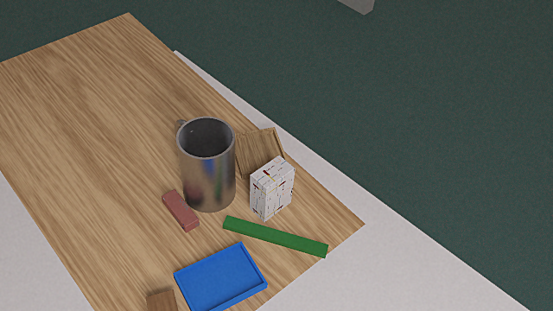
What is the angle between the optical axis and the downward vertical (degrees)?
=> 41
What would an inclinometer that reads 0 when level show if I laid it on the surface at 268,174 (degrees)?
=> 0
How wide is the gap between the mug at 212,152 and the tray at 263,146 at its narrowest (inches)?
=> 0.5
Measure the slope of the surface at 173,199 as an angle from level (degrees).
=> 0
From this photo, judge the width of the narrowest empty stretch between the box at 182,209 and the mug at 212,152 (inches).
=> 0.2
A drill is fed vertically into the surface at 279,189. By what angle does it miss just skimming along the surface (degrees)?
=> 0
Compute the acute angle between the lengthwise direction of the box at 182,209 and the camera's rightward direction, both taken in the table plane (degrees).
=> 52
